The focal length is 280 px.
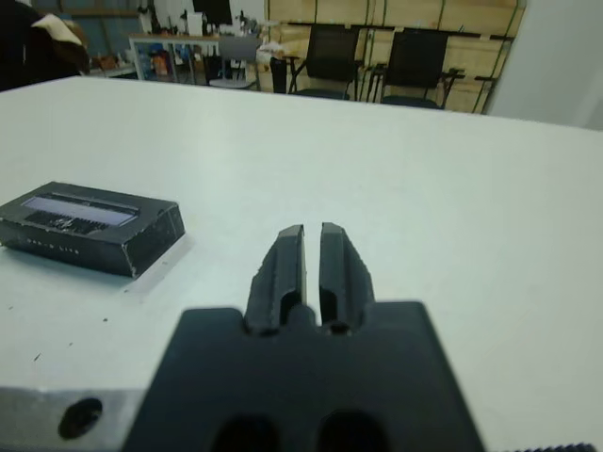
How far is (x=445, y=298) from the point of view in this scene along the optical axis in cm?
17.4

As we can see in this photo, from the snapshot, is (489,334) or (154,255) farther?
(154,255)

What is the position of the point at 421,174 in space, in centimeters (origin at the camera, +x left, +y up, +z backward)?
(-12.7, 7.7, -32.1)

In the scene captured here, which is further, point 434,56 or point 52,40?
point 434,56

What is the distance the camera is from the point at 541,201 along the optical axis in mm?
283

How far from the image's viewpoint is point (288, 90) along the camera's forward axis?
253.5 cm

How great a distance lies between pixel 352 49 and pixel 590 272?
2.85 meters

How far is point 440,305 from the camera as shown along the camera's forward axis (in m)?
0.17

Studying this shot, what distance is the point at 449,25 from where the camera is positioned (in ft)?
7.86

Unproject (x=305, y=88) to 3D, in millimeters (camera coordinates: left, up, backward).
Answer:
(54, 1529, -2781)

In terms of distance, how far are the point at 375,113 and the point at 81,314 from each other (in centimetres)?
54.8

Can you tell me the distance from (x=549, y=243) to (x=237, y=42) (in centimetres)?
322.6

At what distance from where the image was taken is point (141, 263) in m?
0.18

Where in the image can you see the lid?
[80,209]

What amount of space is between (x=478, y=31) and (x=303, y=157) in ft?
9.86

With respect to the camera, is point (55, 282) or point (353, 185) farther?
point (353, 185)

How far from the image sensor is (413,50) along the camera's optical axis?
2369mm

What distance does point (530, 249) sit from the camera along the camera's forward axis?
220 mm
